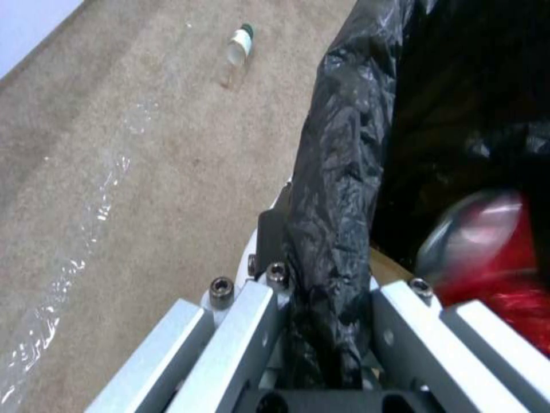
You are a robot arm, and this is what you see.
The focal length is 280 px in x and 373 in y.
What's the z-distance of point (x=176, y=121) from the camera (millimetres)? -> That's 621 mm.
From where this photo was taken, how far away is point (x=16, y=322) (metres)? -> Around 0.396 m.
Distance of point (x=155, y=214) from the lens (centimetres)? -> Approximately 51.9 cm.
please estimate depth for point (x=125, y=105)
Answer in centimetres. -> Looks like 60.4 cm.
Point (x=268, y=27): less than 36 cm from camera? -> no
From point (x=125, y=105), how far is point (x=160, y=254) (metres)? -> It comes to 0.282 m.
